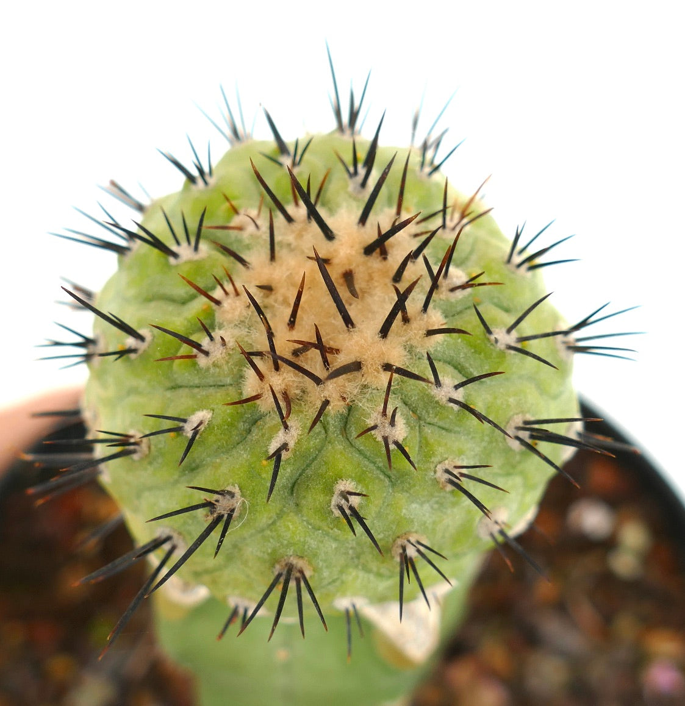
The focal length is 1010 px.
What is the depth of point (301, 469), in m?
0.080
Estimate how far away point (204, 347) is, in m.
0.082
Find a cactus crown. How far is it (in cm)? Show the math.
Pixel: (321, 380)
Opposite edges: (33, 490), (596, 312)
Size in the image = √((596 − 33)² + (490 − 312)²) = 590 px
True size ≈ 4.9 cm
Distance = focal length × true size / size in the image = 1010 × 4.9 / 590 = 8.4 cm
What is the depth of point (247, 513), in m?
0.080
